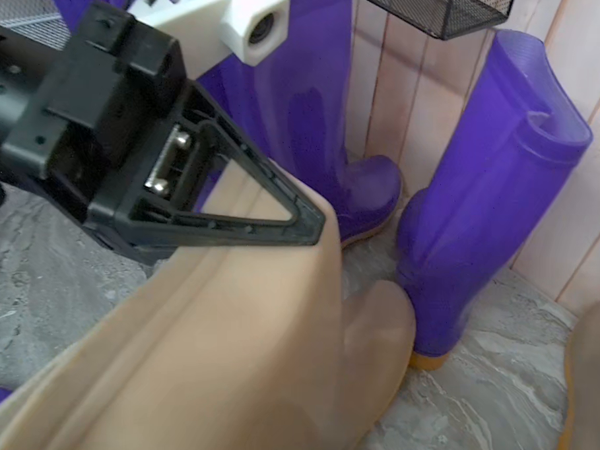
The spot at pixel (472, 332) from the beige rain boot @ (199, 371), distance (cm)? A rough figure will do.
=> 38 centimeters.
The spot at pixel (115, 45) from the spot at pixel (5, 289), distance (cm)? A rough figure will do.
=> 42 centimeters.
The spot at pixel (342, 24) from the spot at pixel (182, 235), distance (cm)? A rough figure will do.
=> 29 centimeters.
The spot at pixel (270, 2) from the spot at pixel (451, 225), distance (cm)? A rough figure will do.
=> 18 centimeters.
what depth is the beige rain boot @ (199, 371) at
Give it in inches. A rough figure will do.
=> 7 inches.
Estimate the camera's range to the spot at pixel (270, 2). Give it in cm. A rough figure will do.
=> 23 centimeters.
